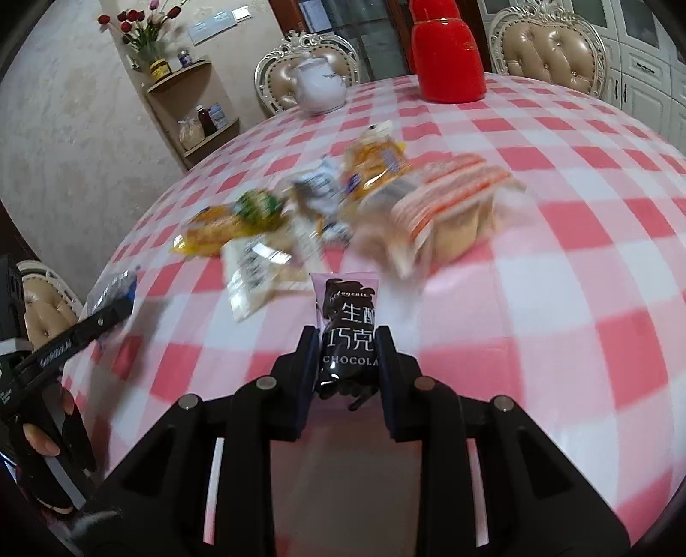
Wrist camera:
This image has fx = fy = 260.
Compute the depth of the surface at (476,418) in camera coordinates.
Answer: 0.064 metres
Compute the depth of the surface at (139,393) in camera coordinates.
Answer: 0.163 metres
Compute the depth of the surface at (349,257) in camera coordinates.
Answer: 0.193 metres
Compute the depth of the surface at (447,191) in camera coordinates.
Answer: 0.128 metres
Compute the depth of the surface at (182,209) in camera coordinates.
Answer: 0.433 metres
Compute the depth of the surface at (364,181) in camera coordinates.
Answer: 0.186 metres
